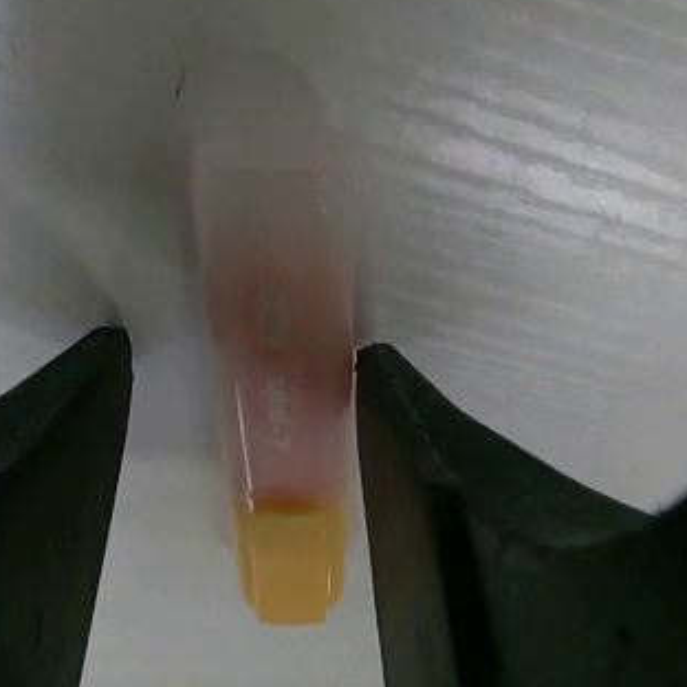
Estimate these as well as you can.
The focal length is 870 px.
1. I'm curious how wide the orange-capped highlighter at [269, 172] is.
About 23mm across.
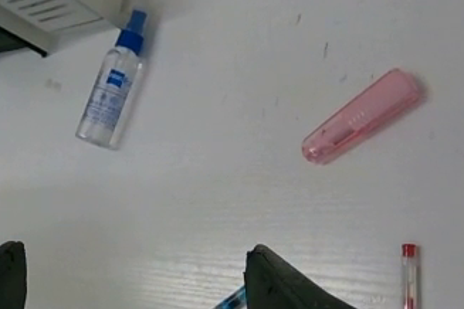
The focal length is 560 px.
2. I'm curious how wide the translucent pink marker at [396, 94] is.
About 26mm across.
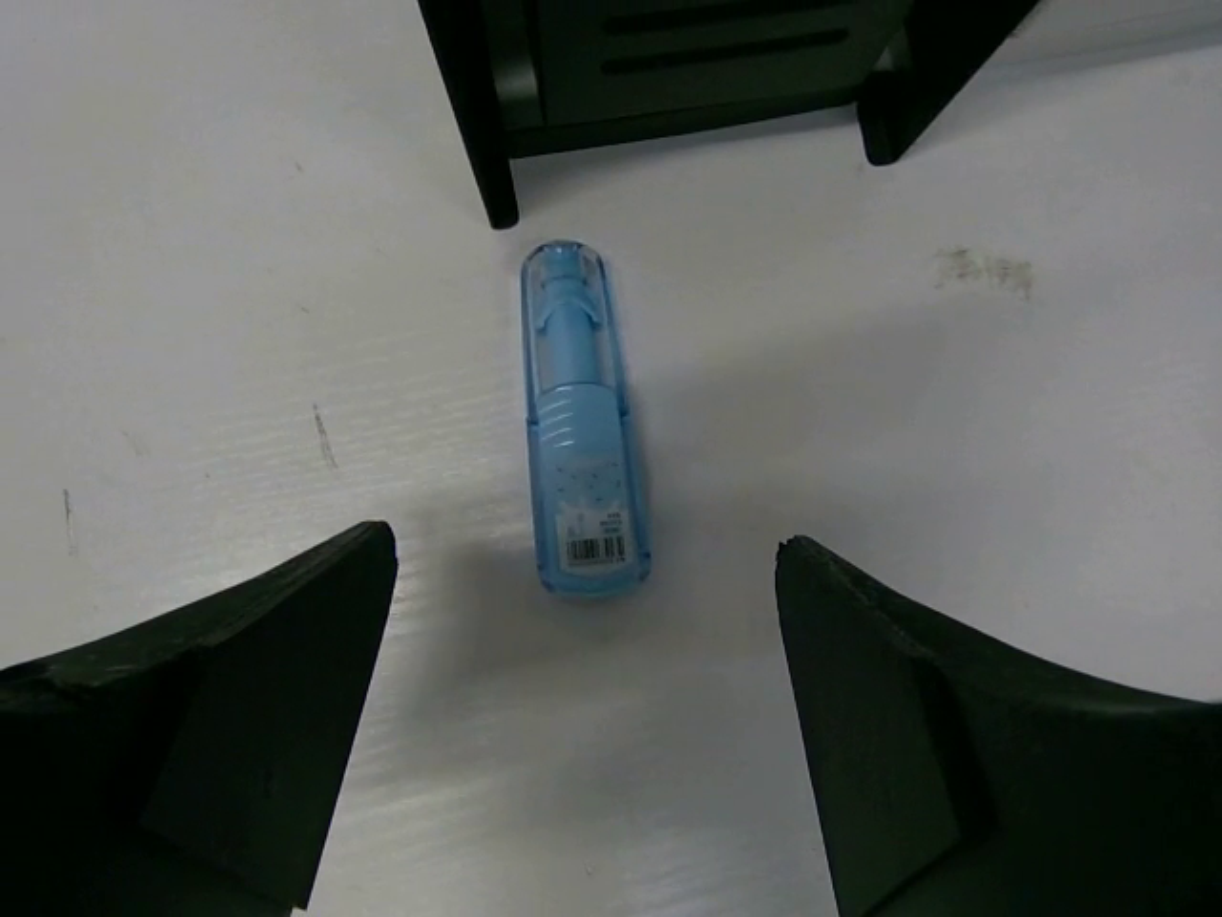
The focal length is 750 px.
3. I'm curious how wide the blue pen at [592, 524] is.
About 24mm across.
